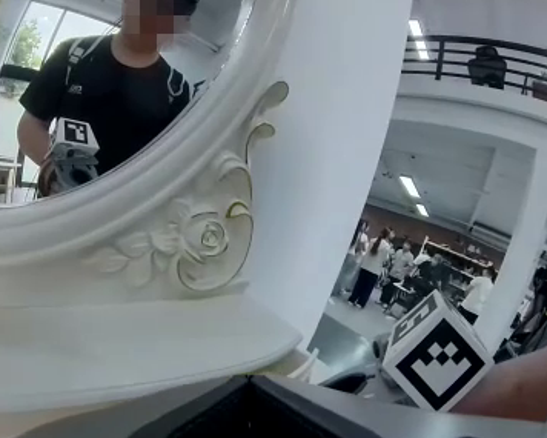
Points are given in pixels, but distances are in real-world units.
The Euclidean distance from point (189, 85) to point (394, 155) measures 416 cm.
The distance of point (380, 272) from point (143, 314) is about 443 cm.
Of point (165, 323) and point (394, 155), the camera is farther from point (394, 155).
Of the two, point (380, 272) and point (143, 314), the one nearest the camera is point (143, 314).
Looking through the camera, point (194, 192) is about 27 cm away.
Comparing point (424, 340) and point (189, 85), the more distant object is point (189, 85).
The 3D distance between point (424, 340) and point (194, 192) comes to 27 cm.
